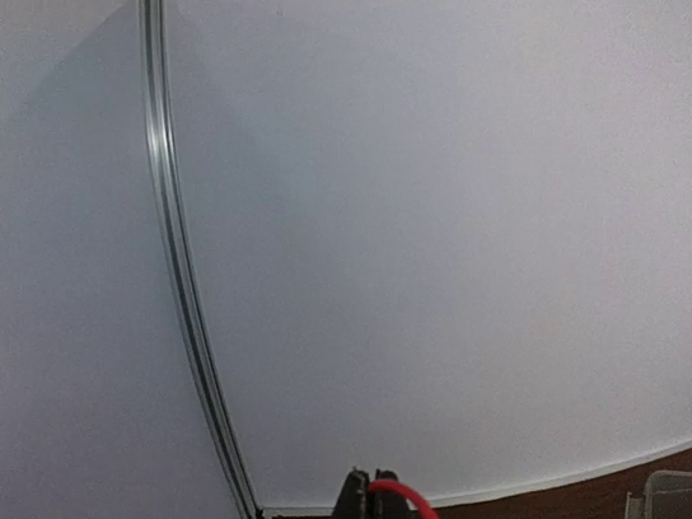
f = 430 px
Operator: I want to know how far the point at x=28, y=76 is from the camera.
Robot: approx. 30.2 centimetres
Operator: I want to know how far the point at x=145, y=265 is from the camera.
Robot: approx. 53.2 centimetres
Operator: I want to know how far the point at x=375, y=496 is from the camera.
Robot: approx. 7.9 centimetres
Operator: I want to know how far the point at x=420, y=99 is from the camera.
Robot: approx. 55.5 centimetres
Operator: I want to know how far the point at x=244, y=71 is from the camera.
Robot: approx. 55.4 centimetres
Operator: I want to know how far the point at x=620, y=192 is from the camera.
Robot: approx. 57.1 centimetres
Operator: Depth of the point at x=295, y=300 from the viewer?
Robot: approx. 63.0 centimetres
